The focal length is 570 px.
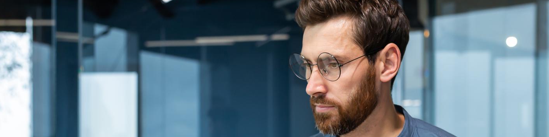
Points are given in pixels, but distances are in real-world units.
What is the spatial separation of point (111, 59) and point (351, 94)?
124 inches

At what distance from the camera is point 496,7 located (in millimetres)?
3539

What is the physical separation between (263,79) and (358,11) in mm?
2821

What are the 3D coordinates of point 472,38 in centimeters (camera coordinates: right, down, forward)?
(129, -19, 362)

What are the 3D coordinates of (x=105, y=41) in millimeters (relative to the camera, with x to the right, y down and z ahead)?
(-1221, -194, 4169)

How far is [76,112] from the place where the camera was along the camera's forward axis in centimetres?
423

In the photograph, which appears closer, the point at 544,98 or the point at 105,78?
the point at 544,98

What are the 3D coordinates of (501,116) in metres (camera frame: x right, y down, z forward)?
(1.44, 0.31, 3.52)

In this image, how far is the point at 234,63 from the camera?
4.19m

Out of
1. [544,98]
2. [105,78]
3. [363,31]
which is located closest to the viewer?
[363,31]

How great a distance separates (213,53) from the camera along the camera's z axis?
4208mm

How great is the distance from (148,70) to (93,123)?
0.54 m

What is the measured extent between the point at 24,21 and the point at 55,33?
63 centimetres

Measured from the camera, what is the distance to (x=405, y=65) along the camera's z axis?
12.2 ft

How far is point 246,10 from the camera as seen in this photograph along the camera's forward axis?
13.6ft

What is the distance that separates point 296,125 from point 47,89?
2.04 metres

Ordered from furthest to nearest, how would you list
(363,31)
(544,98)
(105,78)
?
1. (105,78)
2. (544,98)
3. (363,31)

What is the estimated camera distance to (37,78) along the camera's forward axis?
182 inches

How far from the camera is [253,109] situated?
13.7 ft

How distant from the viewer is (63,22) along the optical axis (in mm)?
4236

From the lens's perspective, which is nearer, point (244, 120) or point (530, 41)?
point (530, 41)

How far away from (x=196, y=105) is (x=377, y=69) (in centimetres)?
297

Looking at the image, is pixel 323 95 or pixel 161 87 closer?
pixel 323 95
